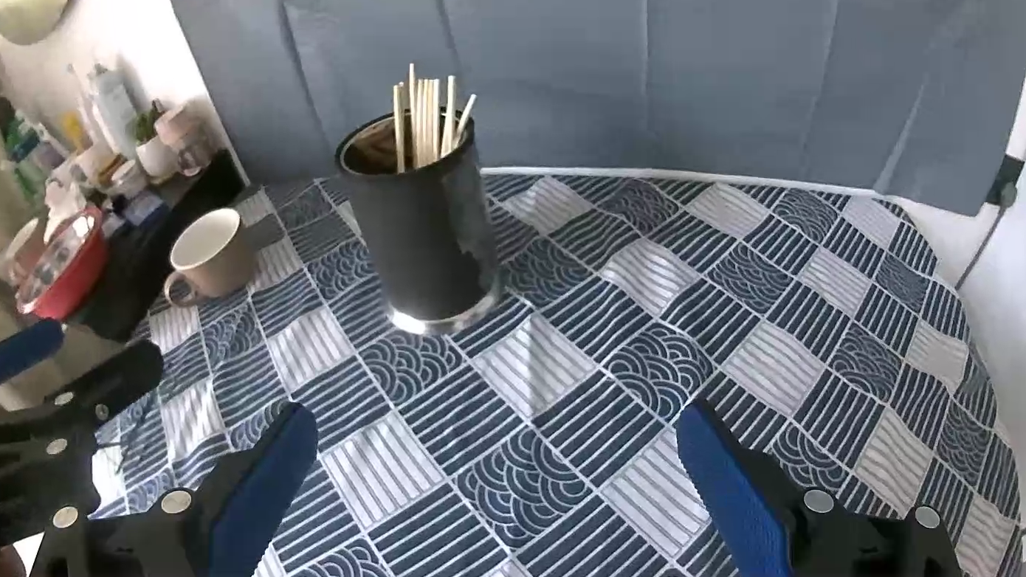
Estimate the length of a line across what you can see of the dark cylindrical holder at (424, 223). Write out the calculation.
Physical span ≈ 10.0 cm
Edge pixels: (362, 234), (487, 212)
Span in pixels = √((487 - 362)² + (234 - 212)²) = 127 px
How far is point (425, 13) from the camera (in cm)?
41.4
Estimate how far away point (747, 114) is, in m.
0.424
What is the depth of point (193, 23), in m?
0.443
